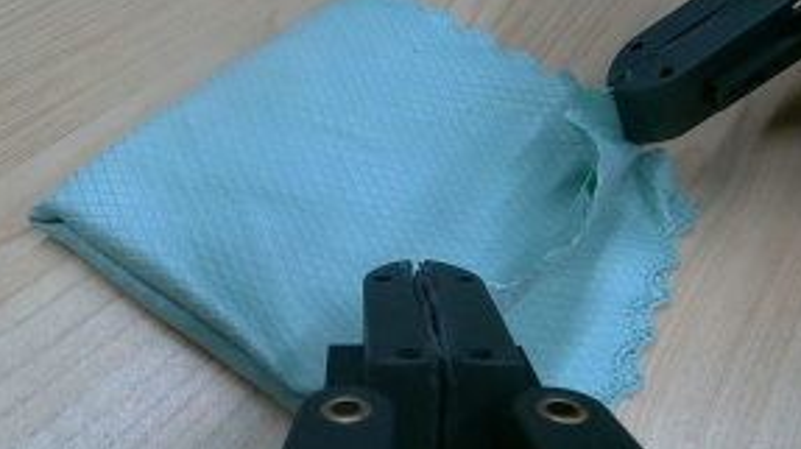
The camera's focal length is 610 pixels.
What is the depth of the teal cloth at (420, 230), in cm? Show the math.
Physical span ≈ 13.0 cm
Opposite edges: (211, 82), (638, 385)
Apparent span = sqrt((638 - 211)^2 + (385 - 82)^2) = 524 px
Distance from the camera = focal length * physical span / apparent span = 610 * 13.0 / 524 = 15.1 cm
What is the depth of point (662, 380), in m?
0.141
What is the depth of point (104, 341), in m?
0.128
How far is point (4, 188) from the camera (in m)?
0.146
